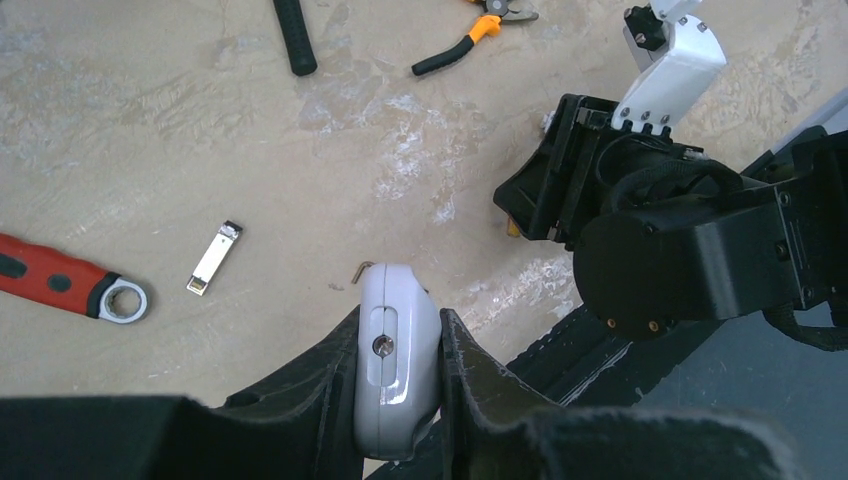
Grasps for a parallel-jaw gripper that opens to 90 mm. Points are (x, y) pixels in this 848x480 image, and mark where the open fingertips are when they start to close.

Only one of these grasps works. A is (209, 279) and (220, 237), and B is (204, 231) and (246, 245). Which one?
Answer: B

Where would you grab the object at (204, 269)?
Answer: [[191, 245], [236, 269]]

